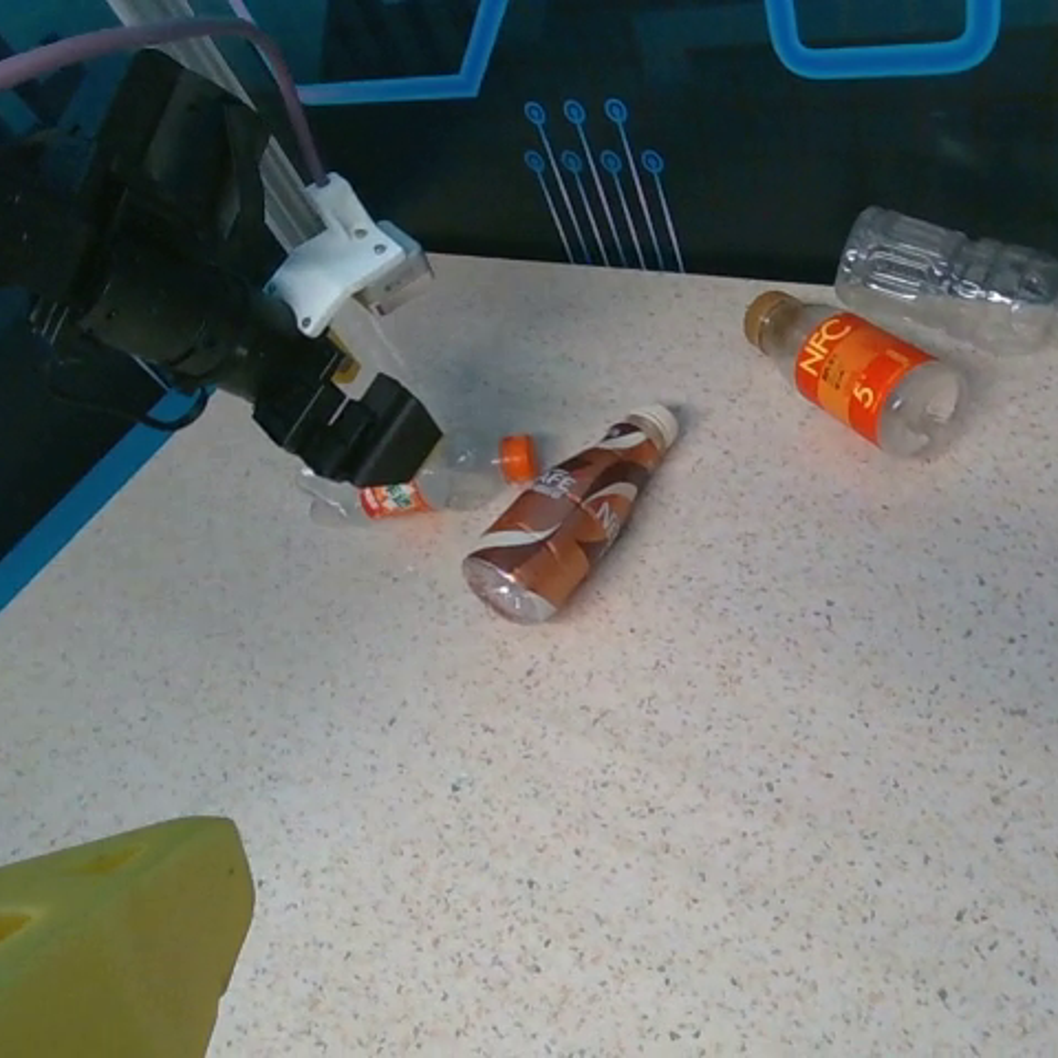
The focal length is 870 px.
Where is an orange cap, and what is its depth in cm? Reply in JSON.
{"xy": [516, 450], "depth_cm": 55.4}
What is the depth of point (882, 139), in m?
0.534
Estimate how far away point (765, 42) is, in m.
0.520
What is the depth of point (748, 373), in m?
0.588
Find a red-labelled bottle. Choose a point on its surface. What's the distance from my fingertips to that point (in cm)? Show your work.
Where the fingertips would meet: pixel (672, 858), depth: about 9.3 cm
Red-labelled bottle: pixel (541, 549), depth: about 46.6 cm
Ahead = object depth - fingertip depth = 46.6 - 9.3 = 37.3 cm
Right of the fingertips: about -6.5 cm
Down from the fingertips: about -2.8 cm
Total distance = sqrt(ahead^2 + right^2 + down^2) = sqrt(37.3^2 + (-6.5)^2 + (-2.8)^2) = 38.0 cm
